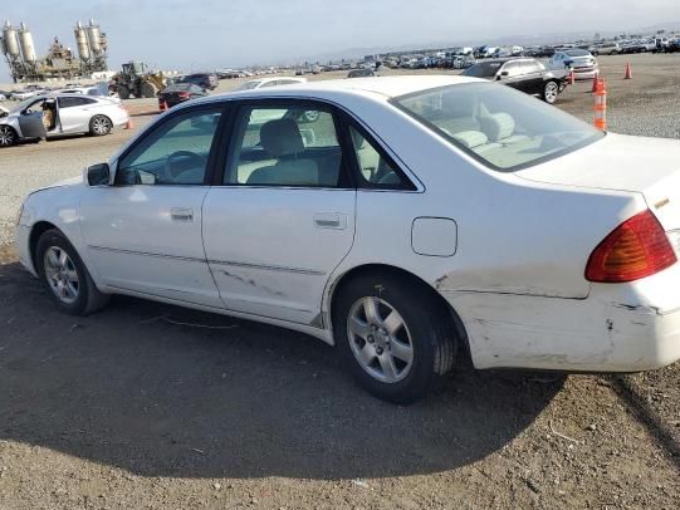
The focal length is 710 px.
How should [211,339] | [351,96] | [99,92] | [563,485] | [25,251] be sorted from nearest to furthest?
[563,485], [351,96], [211,339], [25,251], [99,92]

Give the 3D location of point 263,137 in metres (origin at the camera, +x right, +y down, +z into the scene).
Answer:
(-0.45, -0.70, 4.20)

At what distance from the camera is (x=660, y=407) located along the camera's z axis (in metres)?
3.44

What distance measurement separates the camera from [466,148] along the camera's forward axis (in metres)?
3.38

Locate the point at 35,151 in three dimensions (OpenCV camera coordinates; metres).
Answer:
(-8.36, -2.85, 19.70)

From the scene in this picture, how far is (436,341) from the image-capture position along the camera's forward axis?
3.42m

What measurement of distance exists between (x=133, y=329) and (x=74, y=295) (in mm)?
659

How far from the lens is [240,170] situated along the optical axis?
417cm

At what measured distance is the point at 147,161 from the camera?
478 centimetres

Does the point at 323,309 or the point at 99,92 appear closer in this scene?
the point at 323,309

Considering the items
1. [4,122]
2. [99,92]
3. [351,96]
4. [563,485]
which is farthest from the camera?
[99,92]

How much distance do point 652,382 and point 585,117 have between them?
15.9 meters

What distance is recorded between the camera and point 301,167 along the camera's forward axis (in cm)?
395

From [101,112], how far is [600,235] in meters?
22.5

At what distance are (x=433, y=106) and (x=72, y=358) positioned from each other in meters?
2.91

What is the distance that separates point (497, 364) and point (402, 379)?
0.54 m

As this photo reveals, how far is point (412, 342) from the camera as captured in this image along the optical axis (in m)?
3.48

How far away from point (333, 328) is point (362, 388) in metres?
0.37

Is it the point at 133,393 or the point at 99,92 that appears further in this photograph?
the point at 99,92

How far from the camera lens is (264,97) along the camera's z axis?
4.17 meters

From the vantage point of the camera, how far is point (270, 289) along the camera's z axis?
13.2 ft

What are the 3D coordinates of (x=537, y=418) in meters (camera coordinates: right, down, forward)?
(0.98, 0.82, 3.48)
